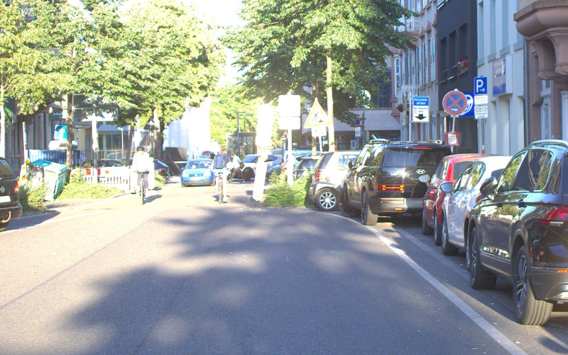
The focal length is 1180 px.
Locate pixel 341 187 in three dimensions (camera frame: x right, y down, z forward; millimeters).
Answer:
(1465, 254, 30090)

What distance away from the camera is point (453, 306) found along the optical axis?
1223 cm

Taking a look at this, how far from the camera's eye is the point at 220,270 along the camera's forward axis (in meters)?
15.7

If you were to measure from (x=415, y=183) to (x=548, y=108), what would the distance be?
31.7 ft

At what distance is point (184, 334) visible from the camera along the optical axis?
10.2 metres

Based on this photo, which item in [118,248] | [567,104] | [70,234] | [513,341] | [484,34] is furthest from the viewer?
[484,34]

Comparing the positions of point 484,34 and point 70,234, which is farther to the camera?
point 484,34

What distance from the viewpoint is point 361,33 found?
33795 mm

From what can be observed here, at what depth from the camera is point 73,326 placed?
423 inches

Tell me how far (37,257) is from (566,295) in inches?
411

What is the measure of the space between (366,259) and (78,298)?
5773 millimetres

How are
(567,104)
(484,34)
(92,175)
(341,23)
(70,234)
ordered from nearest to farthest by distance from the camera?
(70,234), (567,104), (341,23), (484,34), (92,175)

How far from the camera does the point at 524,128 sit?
3402 centimetres

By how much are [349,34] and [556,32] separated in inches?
382

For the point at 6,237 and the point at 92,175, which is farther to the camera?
the point at 92,175

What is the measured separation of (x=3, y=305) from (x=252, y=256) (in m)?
6.02

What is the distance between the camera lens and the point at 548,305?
10.3m

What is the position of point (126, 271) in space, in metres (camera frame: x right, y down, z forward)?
(-2.08, 1.23, 15.57)

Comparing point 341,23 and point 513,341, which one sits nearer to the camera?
point 513,341

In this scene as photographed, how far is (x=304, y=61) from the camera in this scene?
43644 millimetres

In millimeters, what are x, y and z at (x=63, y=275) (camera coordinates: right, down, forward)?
(-2848, 1255, 15230)

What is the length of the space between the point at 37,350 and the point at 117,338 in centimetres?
89

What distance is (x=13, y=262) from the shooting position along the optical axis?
57.7ft
